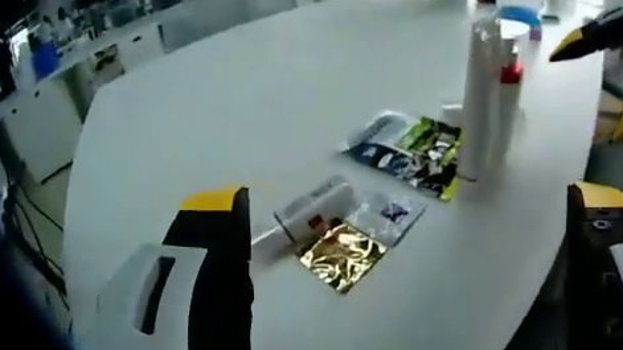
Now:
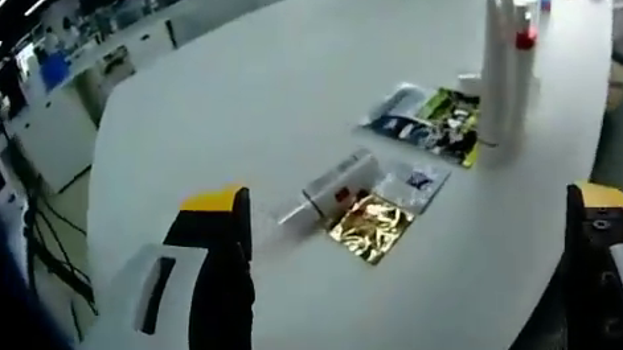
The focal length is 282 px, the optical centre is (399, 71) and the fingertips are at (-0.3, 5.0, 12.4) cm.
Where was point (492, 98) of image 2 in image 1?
[474, 132]
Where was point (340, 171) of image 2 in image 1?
[313, 197]
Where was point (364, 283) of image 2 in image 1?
[333, 310]
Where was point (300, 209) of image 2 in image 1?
[270, 232]
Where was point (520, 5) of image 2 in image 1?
[508, 38]
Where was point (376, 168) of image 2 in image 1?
[351, 197]
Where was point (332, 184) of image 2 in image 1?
[305, 210]
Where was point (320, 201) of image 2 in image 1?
[292, 226]
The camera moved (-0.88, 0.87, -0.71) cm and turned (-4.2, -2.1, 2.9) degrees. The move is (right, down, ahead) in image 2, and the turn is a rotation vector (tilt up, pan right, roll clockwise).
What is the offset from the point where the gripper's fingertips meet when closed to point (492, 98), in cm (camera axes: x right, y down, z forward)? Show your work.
Same point in image 1: (474, 132)
Lens distortion: too large to triangulate
Depth ≈ 23.5 cm
Right of the camera ≈ 8.1 cm
Down from the camera ≈ 2.4 cm
Offset = (right, down, depth) − fingertips = (8.1, 2.4, 23.5) − (-0.3, 5.0, 12.4) = (8.4, -2.6, 11.1) cm
Is that point where the fingertips would close? no
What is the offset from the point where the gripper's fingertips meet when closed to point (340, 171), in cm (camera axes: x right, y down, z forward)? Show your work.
Same point in image 1: (313, 197)
Lens distortion: too large to triangulate
Depth ≈ 26.2 cm
Right of the camera ≈ -5.9 cm
Down from the camera ≈ 9.9 cm
Offset = (right, down, depth) − fingertips = (-5.9, 9.9, 26.2) − (-0.3, 5.0, 12.4) = (-5.6, 4.9, 13.8) cm
Is that point where the fingertips would close? no
